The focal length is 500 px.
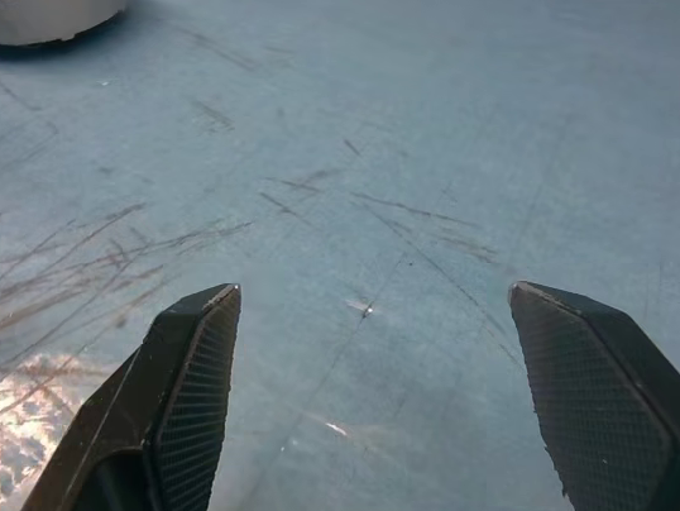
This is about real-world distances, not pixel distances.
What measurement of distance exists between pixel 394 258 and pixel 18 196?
136 millimetres

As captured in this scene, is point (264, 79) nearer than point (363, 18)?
Yes

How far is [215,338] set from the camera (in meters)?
0.09

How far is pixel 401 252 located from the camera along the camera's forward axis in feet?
0.57

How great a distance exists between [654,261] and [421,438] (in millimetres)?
112

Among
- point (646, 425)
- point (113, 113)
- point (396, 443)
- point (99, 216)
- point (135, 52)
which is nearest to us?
point (646, 425)

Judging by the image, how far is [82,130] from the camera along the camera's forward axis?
0.20 m

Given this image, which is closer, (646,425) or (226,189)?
(646,425)

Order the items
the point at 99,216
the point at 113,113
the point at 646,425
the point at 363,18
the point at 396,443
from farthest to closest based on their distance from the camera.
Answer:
the point at 363,18, the point at 113,113, the point at 99,216, the point at 396,443, the point at 646,425

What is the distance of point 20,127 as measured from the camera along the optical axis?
0.20 metres

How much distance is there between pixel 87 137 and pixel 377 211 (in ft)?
0.40

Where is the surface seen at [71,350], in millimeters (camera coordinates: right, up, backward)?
(-77, -27, -139)

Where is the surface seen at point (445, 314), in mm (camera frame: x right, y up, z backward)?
(33, -19, -160)

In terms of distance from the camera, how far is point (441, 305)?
16.2cm

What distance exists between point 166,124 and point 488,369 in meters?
0.16

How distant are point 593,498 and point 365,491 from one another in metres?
0.06

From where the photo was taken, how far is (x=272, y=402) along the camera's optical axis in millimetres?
137

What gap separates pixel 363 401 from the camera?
0.457ft

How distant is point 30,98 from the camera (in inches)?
8.35

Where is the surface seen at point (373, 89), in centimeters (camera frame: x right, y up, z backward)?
(1.6, 7.9, -23.6)

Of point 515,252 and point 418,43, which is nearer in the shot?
point 515,252

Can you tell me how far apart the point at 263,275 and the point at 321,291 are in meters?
0.02

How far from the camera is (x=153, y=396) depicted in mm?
66
